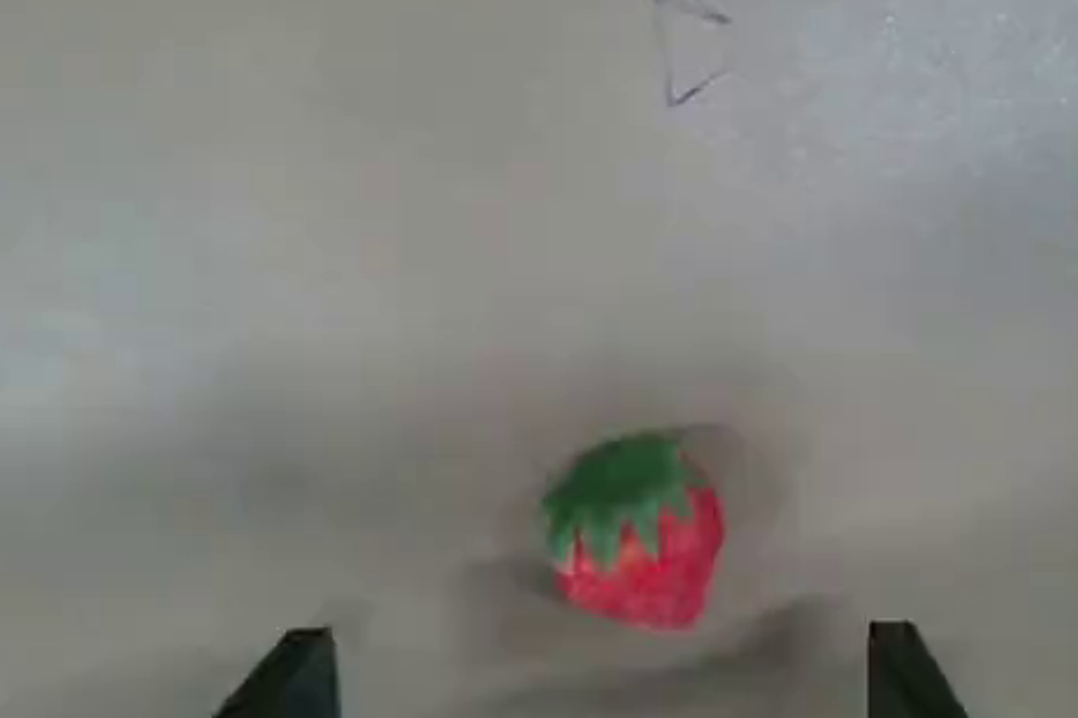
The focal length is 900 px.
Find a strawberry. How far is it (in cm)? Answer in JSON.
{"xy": [635, 514], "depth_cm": 15.2}
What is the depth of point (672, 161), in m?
0.17
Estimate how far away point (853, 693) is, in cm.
17.2
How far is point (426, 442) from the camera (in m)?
0.17
